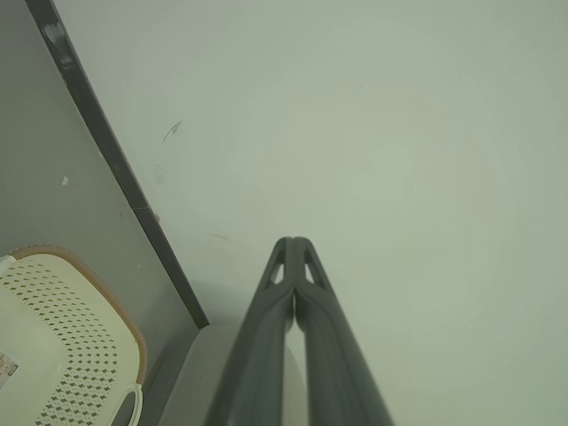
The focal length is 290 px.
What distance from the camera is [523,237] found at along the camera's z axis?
0.534 meters

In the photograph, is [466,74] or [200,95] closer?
[466,74]

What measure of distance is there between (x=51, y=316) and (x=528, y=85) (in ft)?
2.594

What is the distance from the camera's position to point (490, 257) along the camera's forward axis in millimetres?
577

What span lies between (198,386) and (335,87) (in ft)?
2.004

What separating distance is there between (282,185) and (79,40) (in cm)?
42.7

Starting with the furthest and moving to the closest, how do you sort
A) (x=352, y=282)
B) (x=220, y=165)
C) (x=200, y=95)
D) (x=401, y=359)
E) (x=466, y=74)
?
1. (x=401, y=359)
2. (x=352, y=282)
3. (x=220, y=165)
4. (x=200, y=95)
5. (x=466, y=74)

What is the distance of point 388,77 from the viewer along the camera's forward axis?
0.433 metres

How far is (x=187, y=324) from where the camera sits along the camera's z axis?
827 millimetres

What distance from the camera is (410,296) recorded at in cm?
68.2

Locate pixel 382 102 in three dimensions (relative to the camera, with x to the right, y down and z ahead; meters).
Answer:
(0.160, -0.179, 0.455)

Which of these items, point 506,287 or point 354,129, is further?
point 506,287

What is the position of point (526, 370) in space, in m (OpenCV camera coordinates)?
(0.685, 0.449, 0.756)

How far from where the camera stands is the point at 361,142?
49.7cm

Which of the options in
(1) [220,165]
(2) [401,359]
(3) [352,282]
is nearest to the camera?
(1) [220,165]

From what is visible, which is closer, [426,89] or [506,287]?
[426,89]

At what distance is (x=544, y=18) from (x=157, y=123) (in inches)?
24.68

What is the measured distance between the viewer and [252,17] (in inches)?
16.39

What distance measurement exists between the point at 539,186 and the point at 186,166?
65.9 centimetres

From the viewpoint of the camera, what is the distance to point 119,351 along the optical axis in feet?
1.498

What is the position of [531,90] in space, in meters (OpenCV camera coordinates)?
(0.375, -0.186, 0.398)

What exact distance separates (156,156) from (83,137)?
0.438 feet

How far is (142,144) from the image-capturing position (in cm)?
56.6
